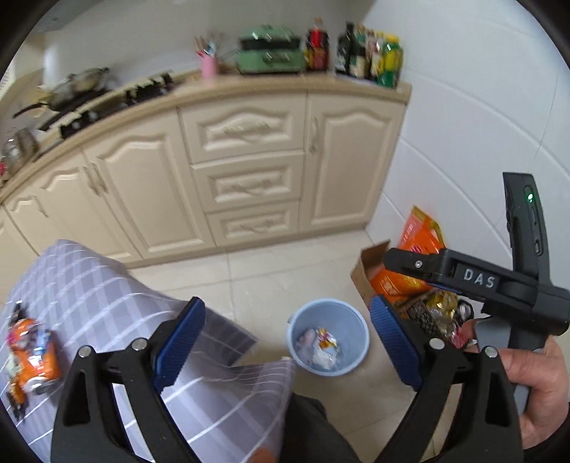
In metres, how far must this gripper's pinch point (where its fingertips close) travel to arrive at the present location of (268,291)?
0.859

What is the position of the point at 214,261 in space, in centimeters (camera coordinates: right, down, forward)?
(-36.2, 11.9, 105.5)

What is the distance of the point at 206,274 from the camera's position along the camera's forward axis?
1.005 meters

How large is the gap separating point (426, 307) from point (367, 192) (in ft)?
1.924

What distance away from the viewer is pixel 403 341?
76 millimetres

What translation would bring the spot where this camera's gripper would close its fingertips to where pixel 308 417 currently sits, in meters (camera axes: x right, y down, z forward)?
(0.033, 0.241, 0.119)

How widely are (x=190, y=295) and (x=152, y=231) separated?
341 mm

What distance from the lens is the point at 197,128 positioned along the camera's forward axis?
0.581m

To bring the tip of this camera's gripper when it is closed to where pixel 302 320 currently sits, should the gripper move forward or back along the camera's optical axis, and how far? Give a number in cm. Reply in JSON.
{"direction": "forward", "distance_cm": 55.8}

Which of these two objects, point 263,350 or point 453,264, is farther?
point 263,350

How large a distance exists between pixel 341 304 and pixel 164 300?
0.556 meters

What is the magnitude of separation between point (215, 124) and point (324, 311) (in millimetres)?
701

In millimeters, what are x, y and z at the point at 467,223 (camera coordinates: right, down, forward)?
(575, -43, 520)

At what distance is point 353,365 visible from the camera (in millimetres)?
512

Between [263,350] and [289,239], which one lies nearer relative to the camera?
[263,350]

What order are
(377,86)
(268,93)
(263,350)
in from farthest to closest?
(263,350) > (377,86) > (268,93)

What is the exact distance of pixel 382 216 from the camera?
101.5 cm

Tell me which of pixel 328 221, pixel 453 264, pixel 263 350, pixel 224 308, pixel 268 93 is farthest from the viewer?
pixel 328 221

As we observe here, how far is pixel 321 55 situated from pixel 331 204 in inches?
27.91

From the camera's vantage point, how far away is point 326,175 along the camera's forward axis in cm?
84.7

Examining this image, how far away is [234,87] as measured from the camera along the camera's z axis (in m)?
0.513

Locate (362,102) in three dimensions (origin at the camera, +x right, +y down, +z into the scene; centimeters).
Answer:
(26.1, -46.7, 62.3)

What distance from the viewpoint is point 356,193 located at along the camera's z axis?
3.154 feet

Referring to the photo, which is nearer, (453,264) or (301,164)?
(453,264)

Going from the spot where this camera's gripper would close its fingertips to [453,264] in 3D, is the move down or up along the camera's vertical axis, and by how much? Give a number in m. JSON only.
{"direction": "up", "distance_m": 0.021}

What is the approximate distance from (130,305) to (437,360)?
24.4cm

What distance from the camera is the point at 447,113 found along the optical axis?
473mm
